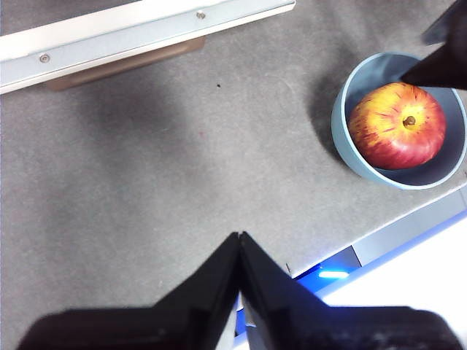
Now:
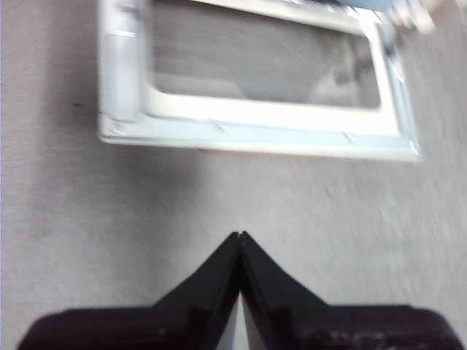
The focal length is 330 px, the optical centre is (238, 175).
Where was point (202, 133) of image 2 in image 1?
[23, 69]
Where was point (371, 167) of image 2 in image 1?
[260, 40]
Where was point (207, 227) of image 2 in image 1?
[93, 163]
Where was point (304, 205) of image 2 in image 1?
[194, 106]
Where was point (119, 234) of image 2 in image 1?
[3, 200]
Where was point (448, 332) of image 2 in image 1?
on the gripper
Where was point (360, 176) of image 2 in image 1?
[250, 54]
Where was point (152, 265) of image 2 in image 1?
[47, 217]
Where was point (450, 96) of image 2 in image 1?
out of view
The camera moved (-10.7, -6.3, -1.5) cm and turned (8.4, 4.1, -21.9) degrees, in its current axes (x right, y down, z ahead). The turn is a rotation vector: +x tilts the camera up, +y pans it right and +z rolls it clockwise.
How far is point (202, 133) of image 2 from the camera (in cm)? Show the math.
In image 1: (23, 69)
Lens distortion: small
Without the rotation = (23, 69) rotated by (-8.4, -4.1, 21.9) degrees = (48, 41)
Parallax in x = 48 - 202 = -154 px
Pixels from centre = 48 - 238 = -190 px
Depth = (focal length * move right - pixels from centre * move ahead) / parallax = (330 * (-10.7) - (-190) * (-1.5)) / (-154) = (-3531 - 285) / (-154) = -3816 / (-154) = 24.8 cm
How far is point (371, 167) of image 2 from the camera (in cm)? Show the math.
In image 1: (260, 40)
Lens distortion: small
Without the rotation = (260, 40) rotated by (-8.4, -4.1, 21.9) degrees = (274, 106)
Parallax in x = 274 - 371 = -97 px
Pixels from centre = 274 - 238 = 36 px
Depth = (focal length * move right - pixels from centre * move ahead) / parallax = (330 * (-10.7) - 36 * (-1.5)) / (-97) = (-3531 - (-54)) / (-97) = -3477 / (-97) = 35.8 cm
